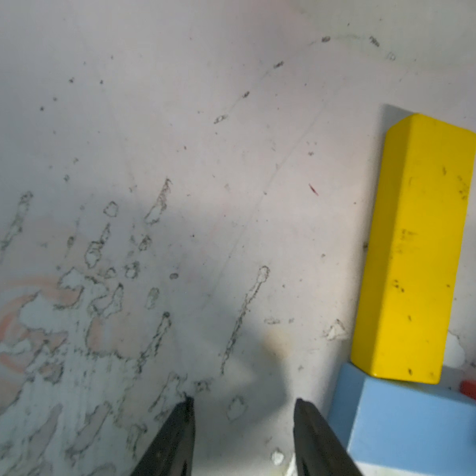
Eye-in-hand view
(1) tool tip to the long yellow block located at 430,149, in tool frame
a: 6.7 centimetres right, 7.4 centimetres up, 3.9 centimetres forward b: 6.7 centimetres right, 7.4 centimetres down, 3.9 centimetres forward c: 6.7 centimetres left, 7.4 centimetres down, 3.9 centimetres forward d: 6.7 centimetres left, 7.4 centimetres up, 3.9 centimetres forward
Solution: a
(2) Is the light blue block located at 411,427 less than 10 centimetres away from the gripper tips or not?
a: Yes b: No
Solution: a
